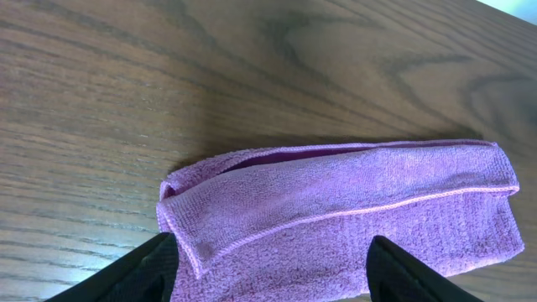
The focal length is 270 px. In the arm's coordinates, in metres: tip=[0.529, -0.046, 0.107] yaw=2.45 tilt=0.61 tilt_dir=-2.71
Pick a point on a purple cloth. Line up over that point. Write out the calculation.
Purple cloth: at (274, 213)
Spot straight below the gripper: (229, 213)
Offset right in the picture ≈ 0.034 m
Offset up in the picture ≈ -0.002 m
Picture right, in the arm's axes = (cos(yaw), sin(yaw)) = (cos(2.45), sin(2.45)) = (-0.770, 0.638)
Picture up, in the arm's axes = (-sin(yaw), cos(yaw)) = (-0.638, -0.770)
Move = offset right · picture right + offset up · picture up = 0.034 · (-0.770, 0.638) + (-0.002) · (-0.638, -0.770) = (-0.025, 0.023) m
Goal = tip + move = (0.529, -0.046) + (-0.025, 0.023) = (0.504, -0.023) m
Length of the move = √((-0.025)² + 0.023²) = 0.034 m
Lined up before moving (within 0.02 m)? 0.034 ≥ 0.02, so no
